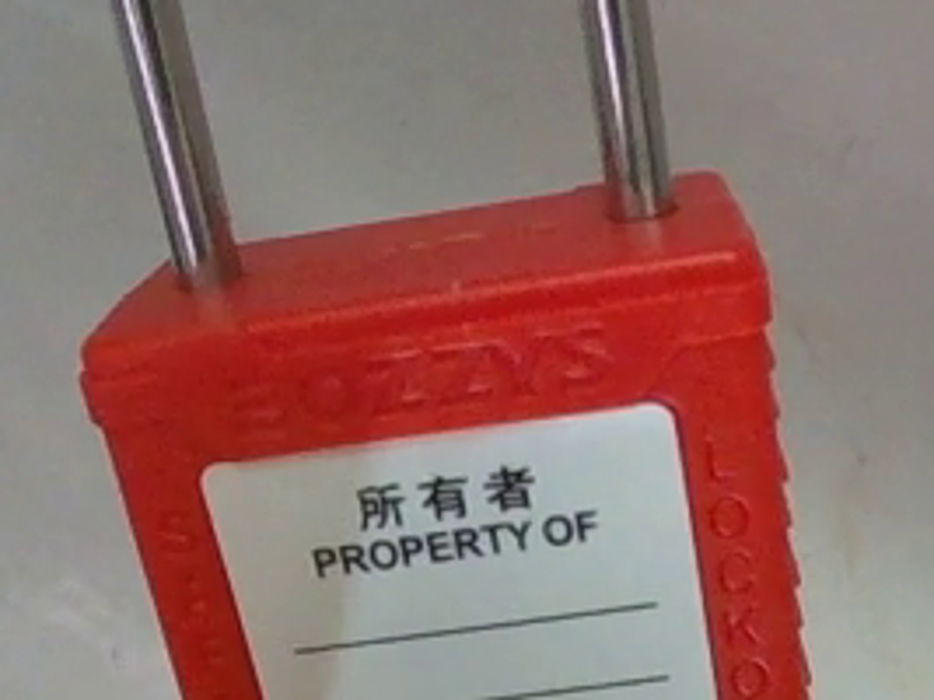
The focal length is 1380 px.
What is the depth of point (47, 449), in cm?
19.2
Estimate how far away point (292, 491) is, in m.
0.076
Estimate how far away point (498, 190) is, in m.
0.174
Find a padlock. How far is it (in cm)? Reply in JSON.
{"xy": [446, 460], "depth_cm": 7.5}
